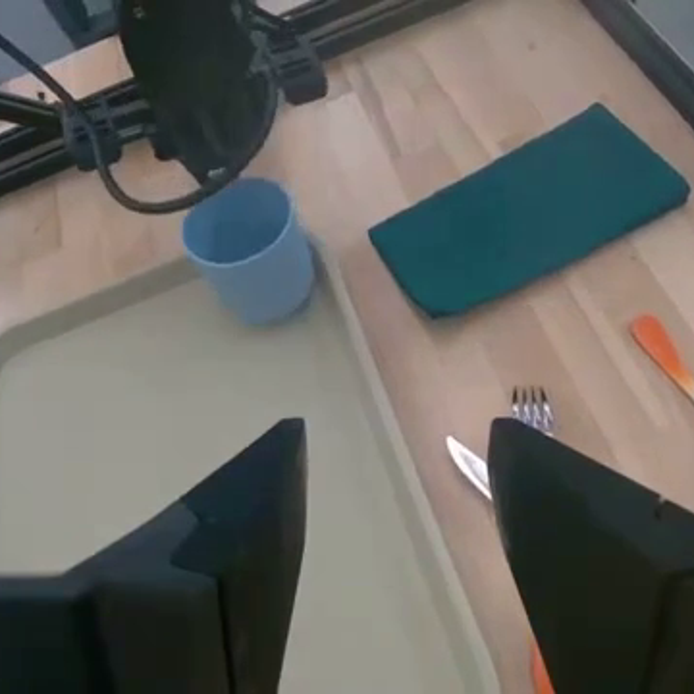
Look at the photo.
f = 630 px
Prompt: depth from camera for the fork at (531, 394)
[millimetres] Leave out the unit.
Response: 453

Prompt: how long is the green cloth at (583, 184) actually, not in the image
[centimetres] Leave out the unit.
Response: 23.0

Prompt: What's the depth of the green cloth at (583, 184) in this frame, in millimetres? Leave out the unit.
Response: 511

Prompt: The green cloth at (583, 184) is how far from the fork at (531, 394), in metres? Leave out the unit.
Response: 0.188

